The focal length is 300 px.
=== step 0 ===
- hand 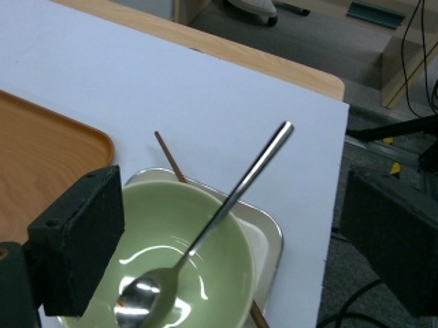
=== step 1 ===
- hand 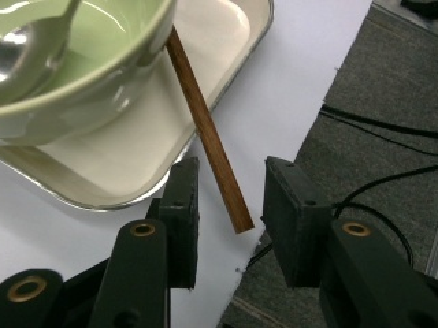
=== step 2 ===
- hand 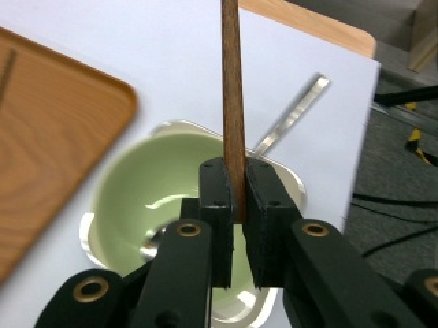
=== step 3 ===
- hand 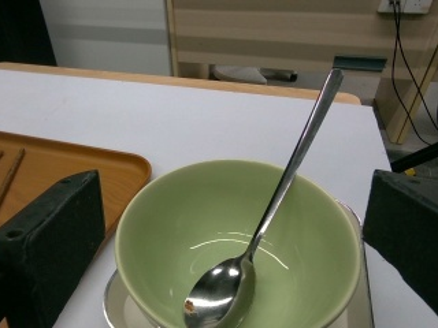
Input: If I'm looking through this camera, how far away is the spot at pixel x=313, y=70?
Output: About 138.5cm
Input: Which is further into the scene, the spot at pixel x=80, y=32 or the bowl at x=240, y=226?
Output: The spot at pixel x=80, y=32
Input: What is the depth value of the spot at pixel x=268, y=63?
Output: About 142.0cm
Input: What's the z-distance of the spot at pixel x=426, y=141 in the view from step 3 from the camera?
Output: About 150.3cm
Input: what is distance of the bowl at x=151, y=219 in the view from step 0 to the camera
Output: About 22.9cm
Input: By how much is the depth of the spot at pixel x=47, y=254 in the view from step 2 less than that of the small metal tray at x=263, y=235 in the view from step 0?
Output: 5.3cm
